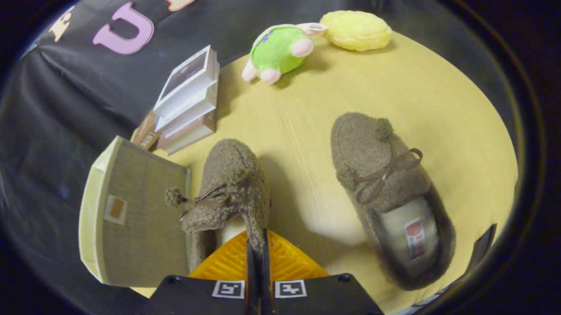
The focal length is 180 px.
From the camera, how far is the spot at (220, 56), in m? 0.64 m
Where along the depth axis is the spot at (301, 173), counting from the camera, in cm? 26 cm
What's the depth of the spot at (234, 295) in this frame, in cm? 5 cm
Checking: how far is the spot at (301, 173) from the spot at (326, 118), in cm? 11 cm
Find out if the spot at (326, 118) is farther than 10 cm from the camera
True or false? true
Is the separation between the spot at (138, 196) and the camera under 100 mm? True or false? false
